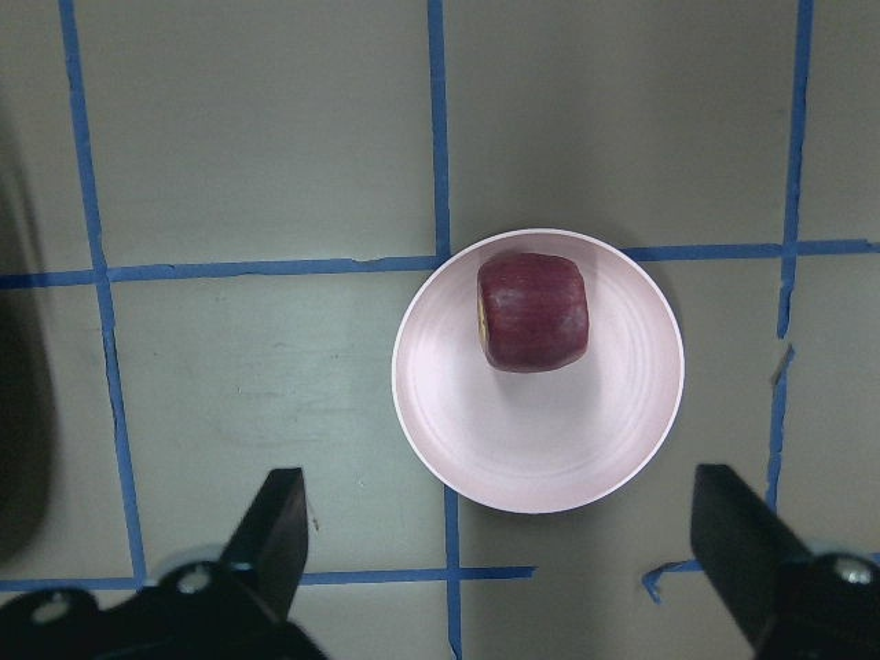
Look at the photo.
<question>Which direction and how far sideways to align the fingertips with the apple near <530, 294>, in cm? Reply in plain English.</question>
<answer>To line the gripper up with the apple near <530, 294>, it needs to move 3.0 centimeters to the right.</answer>
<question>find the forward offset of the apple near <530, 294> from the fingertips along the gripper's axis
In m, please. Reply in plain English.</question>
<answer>The forward distance from the fingertips along the tool axis to the apple near <530, 294> is 0.231 meters.</answer>
